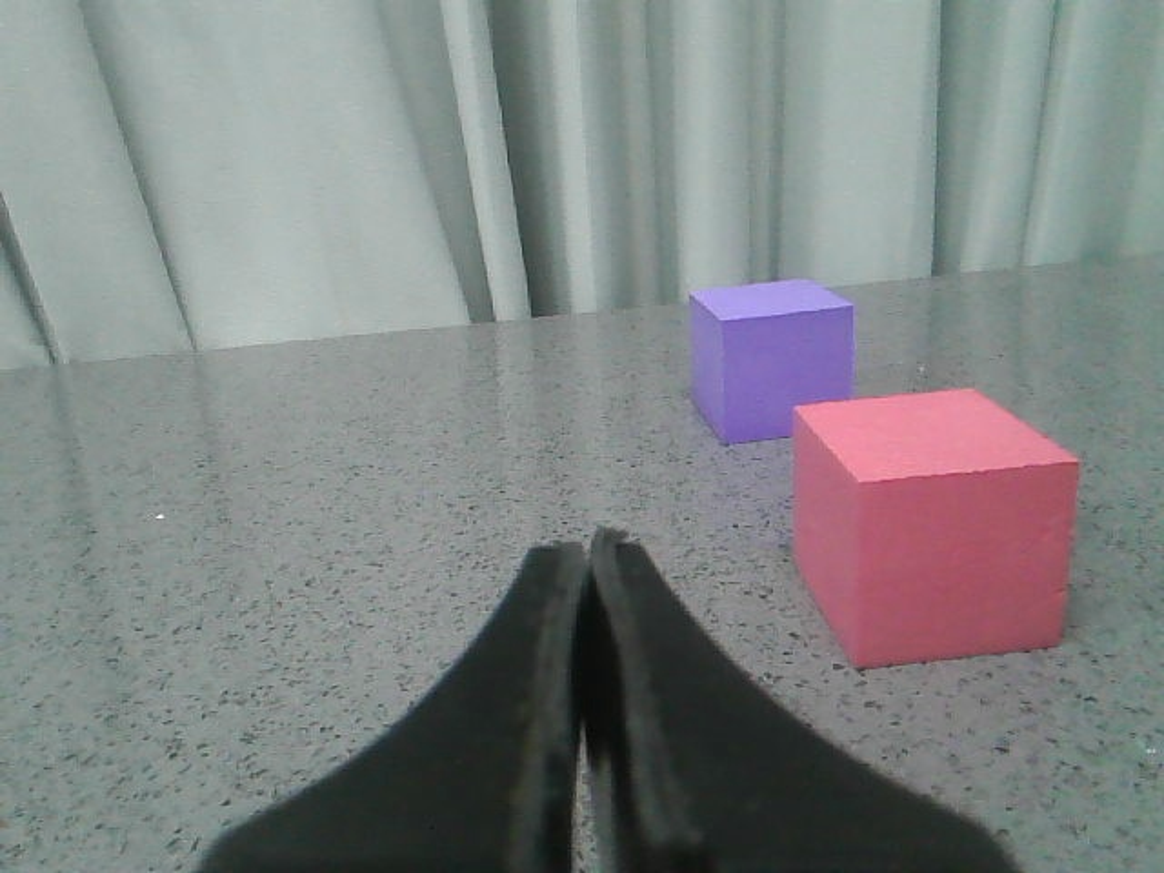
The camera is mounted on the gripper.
(1) Seen from the camera, does the purple cube near (773,341) have to move closer or farther to get over to the pinkish-red cube near (935,501)?
a: farther b: closer
Solution: b: closer
(2) In the image, to move the purple cube near (773,341) to the pinkish-red cube near (935,501), is the direction down or up?
a: down b: up
Solution: a: down
(3) In the robot's view, is the pinkish-red cube near (935,501) narrower than 0.06 meters?
a: Yes b: No
Solution: b: No
